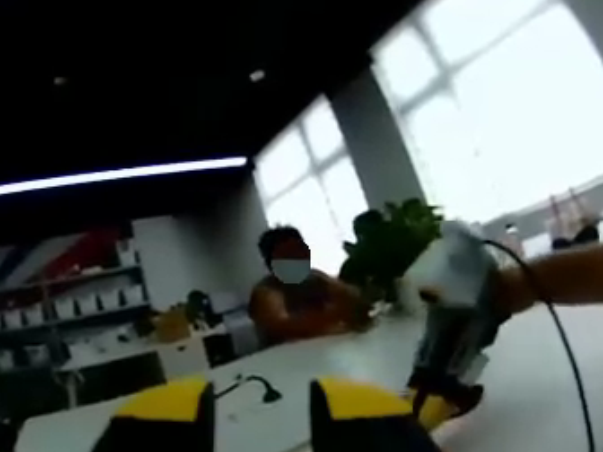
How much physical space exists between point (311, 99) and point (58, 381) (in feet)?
15.074

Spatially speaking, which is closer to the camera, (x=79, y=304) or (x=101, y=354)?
(x=101, y=354)

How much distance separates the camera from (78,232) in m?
4.546

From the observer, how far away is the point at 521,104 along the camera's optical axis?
2.258 meters

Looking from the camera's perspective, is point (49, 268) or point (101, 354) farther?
point (49, 268)

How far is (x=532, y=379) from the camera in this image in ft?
1.246

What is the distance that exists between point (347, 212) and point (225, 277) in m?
2.211

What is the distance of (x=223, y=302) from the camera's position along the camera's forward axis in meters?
4.904

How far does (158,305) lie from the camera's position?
471.3 centimetres

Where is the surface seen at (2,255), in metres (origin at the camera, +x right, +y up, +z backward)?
(-4.016, -0.432, -3.887)

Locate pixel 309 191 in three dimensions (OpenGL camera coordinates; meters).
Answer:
(0.091, 0.385, -4.131)

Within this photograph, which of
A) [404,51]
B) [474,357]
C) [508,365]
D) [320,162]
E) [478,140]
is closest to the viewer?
[474,357]

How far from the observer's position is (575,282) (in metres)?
0.282

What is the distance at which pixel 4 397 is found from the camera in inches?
126.97

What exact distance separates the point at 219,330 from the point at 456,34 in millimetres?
3117

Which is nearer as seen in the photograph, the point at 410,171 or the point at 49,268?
the point at 410,171

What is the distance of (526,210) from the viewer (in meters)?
2.389

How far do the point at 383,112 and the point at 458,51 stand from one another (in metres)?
0.912

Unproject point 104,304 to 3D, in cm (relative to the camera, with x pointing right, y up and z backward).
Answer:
(-257.2, -105.3, -439.6)

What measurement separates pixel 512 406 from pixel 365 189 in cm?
322.8

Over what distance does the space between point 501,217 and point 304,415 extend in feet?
8.304

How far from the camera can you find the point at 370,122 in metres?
3.324

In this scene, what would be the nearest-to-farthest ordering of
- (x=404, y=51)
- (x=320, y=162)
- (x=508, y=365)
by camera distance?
(x=508, y=365), (x=404, y=51), (x=320, y=162)
